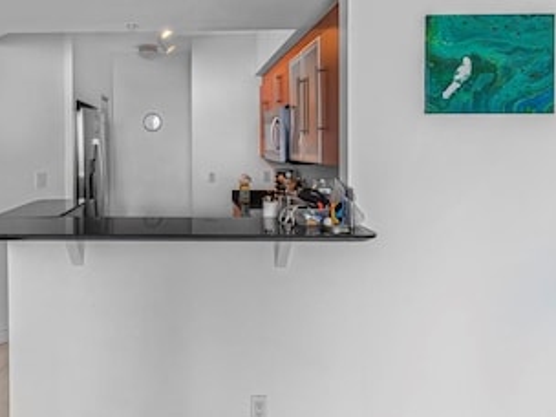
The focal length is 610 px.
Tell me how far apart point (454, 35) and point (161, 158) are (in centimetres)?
467

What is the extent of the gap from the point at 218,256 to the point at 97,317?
58cm

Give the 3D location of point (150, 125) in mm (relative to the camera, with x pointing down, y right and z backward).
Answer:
(-940, -1441, -6694)

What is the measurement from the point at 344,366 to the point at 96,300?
1.08 meters

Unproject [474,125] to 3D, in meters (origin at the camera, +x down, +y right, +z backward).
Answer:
(-0.35, 0.78, -2.63)

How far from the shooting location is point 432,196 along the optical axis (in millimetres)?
2638

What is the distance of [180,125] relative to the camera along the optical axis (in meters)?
6.75

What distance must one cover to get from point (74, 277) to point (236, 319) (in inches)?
28.3

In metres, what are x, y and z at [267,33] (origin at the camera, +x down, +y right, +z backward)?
(-1.64, -0.10, -5.63)

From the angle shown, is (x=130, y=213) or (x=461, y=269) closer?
(x=461, y=269)

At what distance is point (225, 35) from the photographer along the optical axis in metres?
6.06

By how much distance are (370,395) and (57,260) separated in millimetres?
1422

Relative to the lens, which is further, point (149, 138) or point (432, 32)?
point (149, 138)

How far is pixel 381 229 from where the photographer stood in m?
2.63

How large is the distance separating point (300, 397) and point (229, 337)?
0.38m

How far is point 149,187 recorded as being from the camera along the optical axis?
6719 mm

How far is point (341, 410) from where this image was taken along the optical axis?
107 inches

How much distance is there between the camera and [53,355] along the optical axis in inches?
101

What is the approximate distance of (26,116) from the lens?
4340mm

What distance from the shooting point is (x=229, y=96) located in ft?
19.9

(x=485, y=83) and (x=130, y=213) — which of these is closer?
(x=485, y=83)
